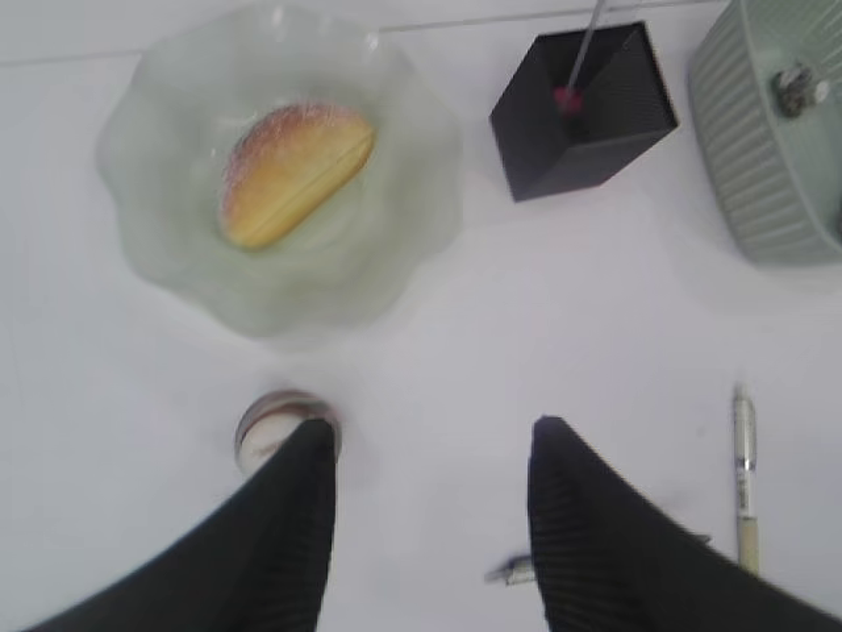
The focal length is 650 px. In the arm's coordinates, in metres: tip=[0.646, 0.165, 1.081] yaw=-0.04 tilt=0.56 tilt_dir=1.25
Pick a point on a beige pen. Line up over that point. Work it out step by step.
Beige pen: at (743, 408)
Going straight down, the gripper lands at: (345, 423)
Gap right in the image ≈ 0.283 m
Gap up in the image ≈ 0.011 m
Image right, in the arm's axes = (cos(yaw), sin(yaw)) = (cos(-0.04), sin(-0.04)) = (0.999, -0.040)
Image up, in the arm's axes = (-sin(yaw), cos(yaw)) = (0.040, 0.999)
Move = gap right × image right + gap up × image up = 0.283 × (0.999, -0.040) + 0.011 × (0.040, 0.999) = (0.283, 0.000) m
Target = tip + move = (0.646, 0.165) + (0.283, 0.000) = (0.929, 0.165) m
Length of the move = √(0.283² + 0.000²) = 0.283 m
Lined up already (within 0.02 m)? 0.283 ≥ 0.02, so no
